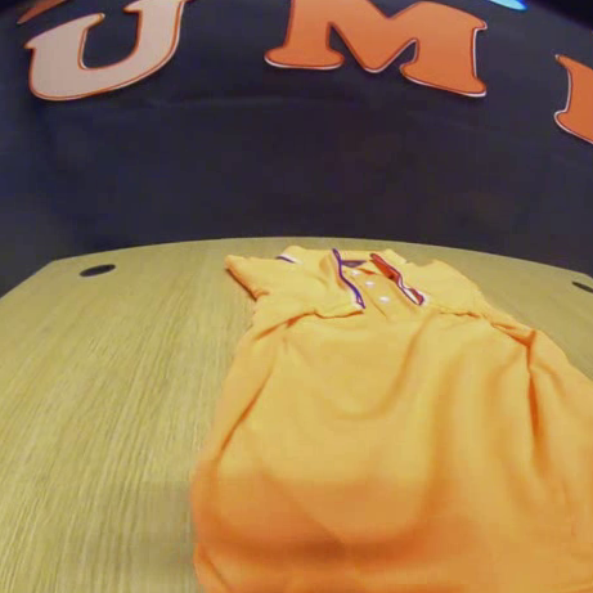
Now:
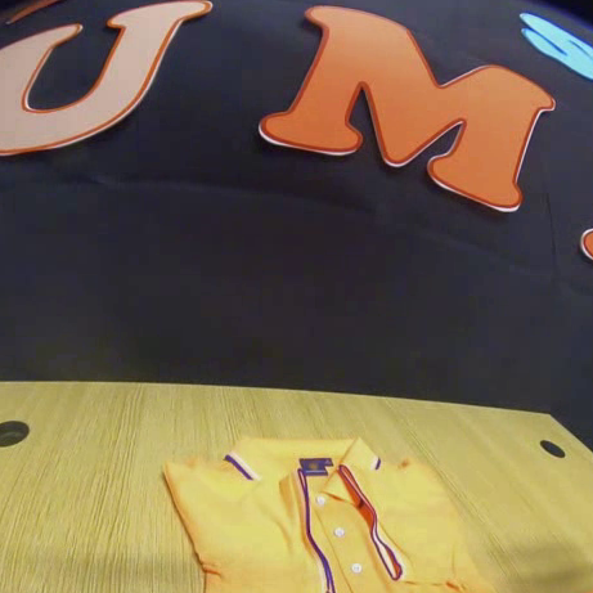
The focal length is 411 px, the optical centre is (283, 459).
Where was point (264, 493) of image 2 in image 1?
[306, 274]
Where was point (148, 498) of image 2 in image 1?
[214, 284]
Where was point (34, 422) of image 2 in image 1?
[118, 263]
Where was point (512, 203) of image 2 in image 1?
[479, 91]
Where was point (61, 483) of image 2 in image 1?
[145, 286]
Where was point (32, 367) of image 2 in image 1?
[116, 243]
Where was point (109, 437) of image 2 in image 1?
[184, 266]
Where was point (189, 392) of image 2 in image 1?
[248, 246]
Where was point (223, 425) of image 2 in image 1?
[276, 256]
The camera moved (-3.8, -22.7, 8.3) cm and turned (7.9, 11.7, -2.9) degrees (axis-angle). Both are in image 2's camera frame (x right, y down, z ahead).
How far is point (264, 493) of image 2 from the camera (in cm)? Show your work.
Match in image 1: (306, 274)
Lens distortion: too large to triangulate
Estimated depth ≈ 39.8 cm
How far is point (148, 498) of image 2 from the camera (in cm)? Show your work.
Match in image 1: (214, 284)
Lens distortion: too large to triangulate
Estimated depth ≈ 37.8 cm
